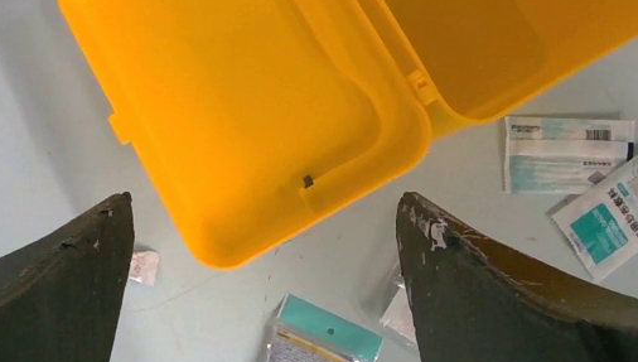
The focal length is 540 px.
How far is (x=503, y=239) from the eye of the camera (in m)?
0.43

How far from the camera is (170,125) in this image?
0.34 metres

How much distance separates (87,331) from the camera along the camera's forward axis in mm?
110

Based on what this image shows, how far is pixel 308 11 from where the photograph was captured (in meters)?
0.32

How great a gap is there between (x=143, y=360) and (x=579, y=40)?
0.38 metres

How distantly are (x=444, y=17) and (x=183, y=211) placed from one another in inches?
10.23

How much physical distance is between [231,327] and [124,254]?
10.98 inches

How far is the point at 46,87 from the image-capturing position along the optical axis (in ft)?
1.31

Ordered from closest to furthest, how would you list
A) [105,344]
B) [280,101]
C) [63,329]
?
[63,329], [105,344], [280,101]

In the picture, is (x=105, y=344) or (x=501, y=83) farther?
(x=501, y=83)

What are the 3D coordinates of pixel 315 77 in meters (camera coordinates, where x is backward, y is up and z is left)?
(-0.331, 0.064, 0.003)

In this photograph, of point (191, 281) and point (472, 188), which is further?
point (472, 188)

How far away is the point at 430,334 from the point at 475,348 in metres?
0.03

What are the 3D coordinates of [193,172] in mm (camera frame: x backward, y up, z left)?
(-335, 6, 79)

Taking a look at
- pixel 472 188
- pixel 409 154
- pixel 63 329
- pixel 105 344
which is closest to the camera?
pixel 63 329

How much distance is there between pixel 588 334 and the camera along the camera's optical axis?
0.07 meters

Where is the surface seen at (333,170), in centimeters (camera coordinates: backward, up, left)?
(-33.0, 0.7, -0.8)

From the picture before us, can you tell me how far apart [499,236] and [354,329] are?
13.1 centimetres

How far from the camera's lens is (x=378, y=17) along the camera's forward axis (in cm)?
30.6

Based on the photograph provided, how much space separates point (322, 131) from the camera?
0.33 meters

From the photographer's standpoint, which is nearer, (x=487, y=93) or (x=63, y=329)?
(x=63, y=329)

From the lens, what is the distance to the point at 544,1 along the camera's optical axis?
0.42 meters

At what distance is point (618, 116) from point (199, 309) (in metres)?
0.36
